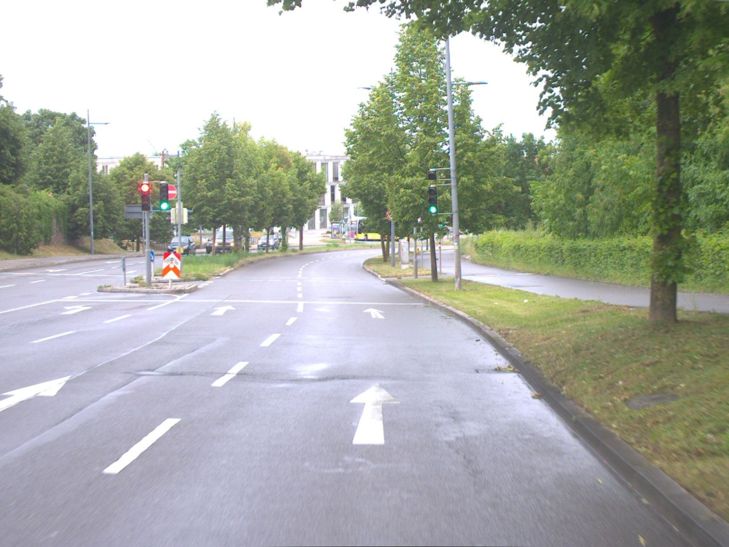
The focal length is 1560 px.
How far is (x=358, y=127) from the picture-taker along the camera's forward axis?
180ft

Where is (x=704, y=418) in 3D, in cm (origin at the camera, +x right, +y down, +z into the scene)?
(253, 107, 1159)

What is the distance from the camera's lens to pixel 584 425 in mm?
12698

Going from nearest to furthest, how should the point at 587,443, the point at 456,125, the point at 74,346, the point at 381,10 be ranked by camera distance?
1. the point at 587,443
2. the point at 381,10
3. the point at 74,346
4. the point at 456,125

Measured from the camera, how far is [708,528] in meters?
7.83

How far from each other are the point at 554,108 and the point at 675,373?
4533mm

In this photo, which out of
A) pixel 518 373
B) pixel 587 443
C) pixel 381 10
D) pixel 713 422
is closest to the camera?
pixel 713 422

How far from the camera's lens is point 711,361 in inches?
531

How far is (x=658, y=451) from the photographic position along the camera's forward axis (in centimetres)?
1082

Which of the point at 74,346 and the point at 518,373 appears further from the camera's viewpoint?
the point at 74,346

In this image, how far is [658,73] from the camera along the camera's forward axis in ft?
51.8

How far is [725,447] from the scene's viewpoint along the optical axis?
10662 millimetres

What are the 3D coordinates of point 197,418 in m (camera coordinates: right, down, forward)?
(-1.43, 1.23, 13.42)

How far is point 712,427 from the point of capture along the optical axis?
1132 cm

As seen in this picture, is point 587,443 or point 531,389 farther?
point 531,389

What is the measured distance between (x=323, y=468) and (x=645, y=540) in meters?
3.02

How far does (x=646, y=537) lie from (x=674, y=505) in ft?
1.98

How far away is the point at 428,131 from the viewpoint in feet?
175

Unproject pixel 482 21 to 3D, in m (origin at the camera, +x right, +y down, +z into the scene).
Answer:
(1.37, -2.91, 18.13)

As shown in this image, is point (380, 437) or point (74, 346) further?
point (74, 346)

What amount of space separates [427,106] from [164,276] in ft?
38.3

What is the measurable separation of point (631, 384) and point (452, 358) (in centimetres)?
718

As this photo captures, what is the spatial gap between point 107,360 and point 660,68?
7.51 m
